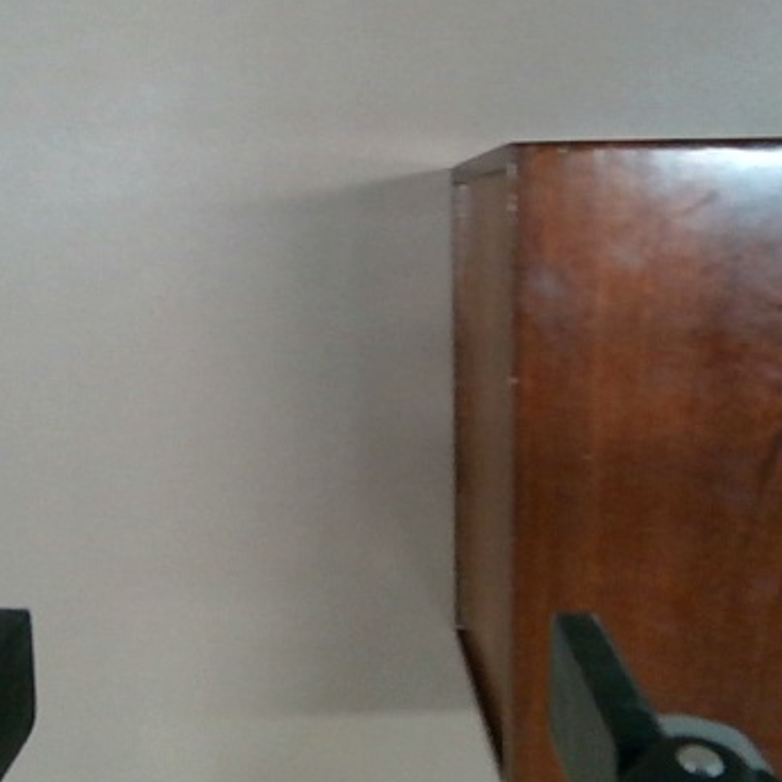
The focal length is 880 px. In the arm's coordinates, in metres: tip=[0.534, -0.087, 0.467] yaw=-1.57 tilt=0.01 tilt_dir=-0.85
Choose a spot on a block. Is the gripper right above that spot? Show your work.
Block: pixel (744, 355)
Where the gripper would land: (326, 359)
Offset right in the picture ≈ 0.206 m
Offset up in the picture ≈ 0.022 m
Picture right, in the arm's axes = (cos(yaw), sin(yaw)) = (cos(-1.57), sin(-1.57)) = (0.001, -1.000)
Picture up, in the arm's axes = (-sin(yaw), cos(yaw)) = (1.000, 0.001)
Move = offset right × picture right + offset up × picture up = 0.206 × (0.001, -1.000) + 0.022 × (1.000, 0.001) = (0.022, -0.206) m
Target = tip + move = (0.534, -0.087) + (0.022, -0.206) = (0.556, -0.293) m
Length of the move = √(0.022² + (-0.206)²) = 0.207 m
Lined up (within 0.02 m)? 0.207 ≥ 0.02, so no
